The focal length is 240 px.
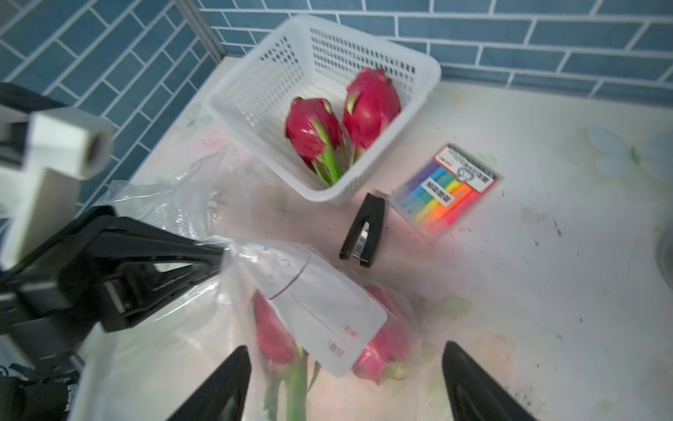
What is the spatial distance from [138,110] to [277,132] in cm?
38.4

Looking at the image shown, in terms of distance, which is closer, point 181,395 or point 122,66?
point 181,395

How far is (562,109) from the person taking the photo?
38.4 centimetres

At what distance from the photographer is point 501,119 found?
0.402 metres

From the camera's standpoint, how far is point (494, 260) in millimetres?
321

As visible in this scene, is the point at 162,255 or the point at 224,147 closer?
the point at 162,255

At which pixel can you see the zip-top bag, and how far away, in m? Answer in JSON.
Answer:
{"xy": [328, 310], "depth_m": 0.189}

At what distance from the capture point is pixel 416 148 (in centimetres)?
41.9

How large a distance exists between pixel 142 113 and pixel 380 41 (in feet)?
1.980

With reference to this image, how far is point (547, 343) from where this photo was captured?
0.898 ft

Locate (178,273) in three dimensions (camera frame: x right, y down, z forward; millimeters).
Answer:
(-128, 41, 188)

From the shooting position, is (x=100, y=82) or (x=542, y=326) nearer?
(x=542, y=326)

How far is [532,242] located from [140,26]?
0.879m

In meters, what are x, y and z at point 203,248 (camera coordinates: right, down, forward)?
(-0.106, 0.021, 0.183)

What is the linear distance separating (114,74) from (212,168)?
0.311 m

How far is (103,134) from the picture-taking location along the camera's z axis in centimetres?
13.5

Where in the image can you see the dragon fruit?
(273,328)

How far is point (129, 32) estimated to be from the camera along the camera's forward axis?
1.752 ft

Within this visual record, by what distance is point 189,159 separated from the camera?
548mm
